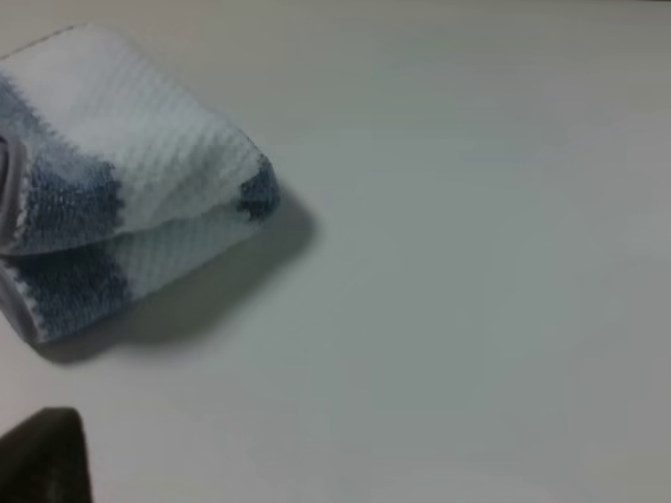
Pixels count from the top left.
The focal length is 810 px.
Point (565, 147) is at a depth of 54.3 cm.
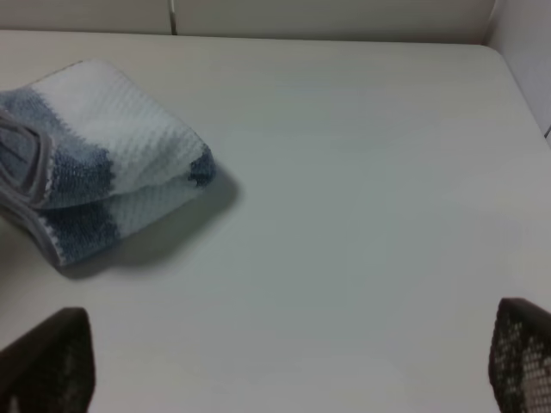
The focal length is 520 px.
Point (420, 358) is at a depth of 39.5 cm.
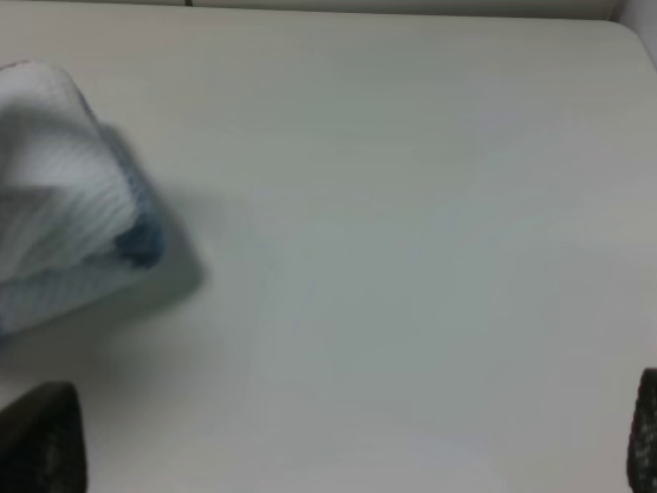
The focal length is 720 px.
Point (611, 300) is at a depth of 46.4 cm.
